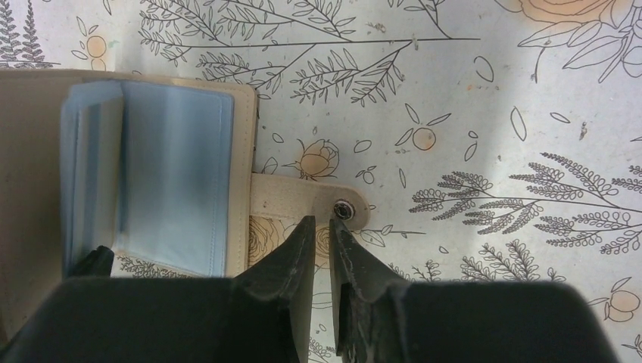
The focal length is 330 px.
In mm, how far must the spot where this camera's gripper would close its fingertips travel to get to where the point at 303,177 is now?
24

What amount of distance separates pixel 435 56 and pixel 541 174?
0.06 metres

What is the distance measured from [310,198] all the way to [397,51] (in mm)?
73

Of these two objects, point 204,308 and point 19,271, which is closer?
point 204,308

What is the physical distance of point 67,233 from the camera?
0.12 m

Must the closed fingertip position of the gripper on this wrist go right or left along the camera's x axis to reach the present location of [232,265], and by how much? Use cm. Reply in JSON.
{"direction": "left", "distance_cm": 4.7}

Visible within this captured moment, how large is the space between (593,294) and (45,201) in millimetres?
214

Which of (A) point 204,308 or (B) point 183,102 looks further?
(B) point 183,102

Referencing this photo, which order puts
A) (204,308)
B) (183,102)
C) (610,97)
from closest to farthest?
(204,308)
(610,97)
(183,102)

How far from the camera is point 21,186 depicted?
0.11 meters

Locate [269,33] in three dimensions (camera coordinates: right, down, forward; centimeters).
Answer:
(-2.4, -6.7, 14.3)

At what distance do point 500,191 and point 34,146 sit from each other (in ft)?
0.57

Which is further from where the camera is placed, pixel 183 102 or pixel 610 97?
pixel 183 102

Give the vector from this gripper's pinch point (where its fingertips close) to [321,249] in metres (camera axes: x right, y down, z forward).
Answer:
(-0.001, 0.013, 0.008)

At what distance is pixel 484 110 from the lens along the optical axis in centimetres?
12.6

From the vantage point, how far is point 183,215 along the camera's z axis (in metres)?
0.17

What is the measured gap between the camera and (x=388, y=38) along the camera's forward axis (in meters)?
0.13

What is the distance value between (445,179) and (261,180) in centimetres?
8.3

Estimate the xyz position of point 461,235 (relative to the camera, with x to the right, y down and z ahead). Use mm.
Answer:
(58, 21, 138)

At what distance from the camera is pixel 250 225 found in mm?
166

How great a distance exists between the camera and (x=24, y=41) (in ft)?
0.60

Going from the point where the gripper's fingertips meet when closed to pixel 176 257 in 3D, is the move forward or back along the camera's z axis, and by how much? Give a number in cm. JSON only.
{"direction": "forward", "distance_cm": 2.6}

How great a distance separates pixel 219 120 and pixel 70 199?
0.07m

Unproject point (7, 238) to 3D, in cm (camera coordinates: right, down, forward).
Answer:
(-10.6, 1.8, 10.9)

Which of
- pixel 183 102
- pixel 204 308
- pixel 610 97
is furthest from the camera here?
pixel 183 102

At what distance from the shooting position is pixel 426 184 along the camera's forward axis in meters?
0.14

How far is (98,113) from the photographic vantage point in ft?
0.44
